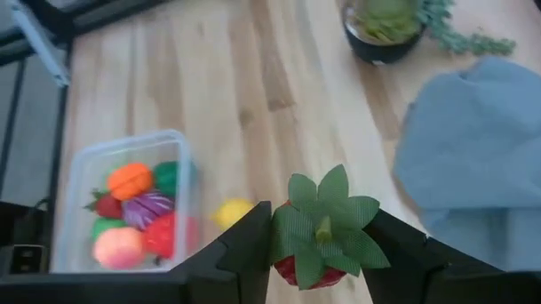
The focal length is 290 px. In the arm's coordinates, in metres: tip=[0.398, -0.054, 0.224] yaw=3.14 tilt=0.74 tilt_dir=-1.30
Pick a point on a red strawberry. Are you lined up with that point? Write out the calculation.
Red strawberry: pixel (285, 267)
Going straight down, the gripper lands at: (313, 211)
Error right in the image: about -0.006 m
Error up in the image: about -0.020 m
Image right, in the arm's axes = (cos(yaw), sin(yaw)) = (cos(3.14), sin(3.14)) = (-1.000, 0.002)
Image up, in the arm's axes = (-sin(yaw), cos(yaw)) = (-0.002, -1.000)
Move = error right * image right + error up * image up = -0.006 * (-1.000, 0.002) + (-0.020) * (-0.002, -1.000) = (0.006, 0.020) m
Goal = tip + move = (0.398, -0.054) + (0.006, 0.020) = (0.404, -0.034) m
Length of the move = sqrt(0.006^2 + 0.020^2) = 0.021 m
Lined up (within 0.02 m)? 0.021 >= 0.02, so no
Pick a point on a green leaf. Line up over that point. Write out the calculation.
Green leaf: pixel (340, 262)
Going straight down, the gripper lands at: (313, 211)
Error right in the image: about 0.011 m
Error up in the image: about -0.018 m
Image right, in the arm's axes = (cos(yaw), sin(yaw)) = (cos(3.14), sin(3.14)) = (-1.000, 0.002)
Image up, in the arm's axes = (-sin(yaw), cos(yaw)) = (-0.002, -1.000)
Move = error right * image right + error up * image up = 0.011 * (-1.000, 0.002) + (-0.018) * (-0.002, -1.000) = (-0.011, 0.018) m
Goal = tip + move = (0.398, -0.054) + (-0.011, 0.018) = (0.387, -0.036) m
Length of the move = sqrt((-0.011)^2 + 0.018^2) = 0.021 m
Lined up to begin with (within 0.02 m)? 0.021 >= 0.02, so no
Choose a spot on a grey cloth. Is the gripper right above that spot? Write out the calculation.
Grey cloth: pixel (482, 159)
Going straight down, the gripper lands at: (313, 211)
Error right in the image: about 0.135 m
Error up in the image: about 0.074 m
Image right, in the arm's axes = (cos(yaw), sin(yaw)) = (cos(3.14), sin(3.14)) = (-1.000, 0.002)
Image up, in the arm's axes = (-sin(yaw), cos(yaw)) = (-0.002, -1.000)
Move = error right * image right + error up * image up = 0.135 * (-1.000, 0.002) + 0.074 * (-0.002, -1.000) = (-0.135, -0.074) m
Goal = tip + move = (0.398, -0.054) + (-0.135, -0.074) = (0.263, -0.128) m
Length of the move = sqrt((-0.135)^2 + (-0.074)^2) = 0.154 m
Lined up (within 0.02 m)? 0.154 >= 0.02, so no
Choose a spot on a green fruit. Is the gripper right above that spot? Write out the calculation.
Green fruit: pixel (166, 169)
Going straight down, the gripper lands at: (313, 211)
Error right in the image: about -0.212 m
Error up in the image: about 0.095 m
Image right, in the arm's axes = (cos(yaw), sin(yaw)) = (cos(3.14), sin(3.14)) = (-1.000, 0.002)
Image up, in the arm's axes = (-sin(yaw), cos(yaw)) = (-0.002, -1.000)
Move = error right * image right + error up * image up = -0.212 * (-1.000, 0.002) + 0.095 * (-0.002, -1.000) = (0.212, -0.095) m
Goal = tip + move = (0.398, -0.054) + (0.212, -0.095) = (0.610, -0.149) m
Length of the move = sqrt(0.212^2 + (-0.095)^2) = 0.232 m
Lined up (within 0.02 m)? 0.232 >= 0.02, so no
